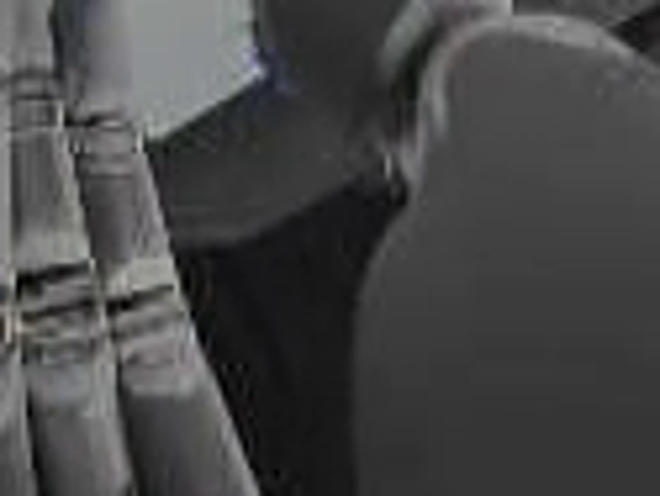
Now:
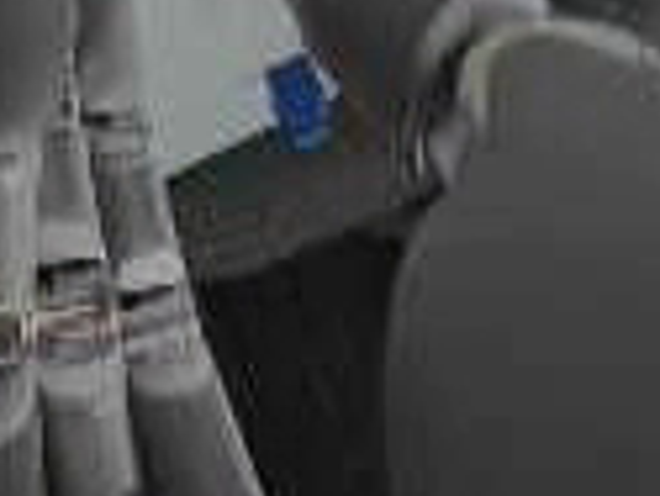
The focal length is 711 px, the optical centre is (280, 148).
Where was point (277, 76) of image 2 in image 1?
[258, 28]
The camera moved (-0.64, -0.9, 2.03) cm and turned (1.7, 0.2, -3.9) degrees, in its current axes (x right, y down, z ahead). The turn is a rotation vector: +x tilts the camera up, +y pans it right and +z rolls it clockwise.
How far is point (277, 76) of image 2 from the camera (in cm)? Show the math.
In image 1: (258, 28)
Lens distortion: too large to triangulate
Depth by eye ≈ 25.7 cm
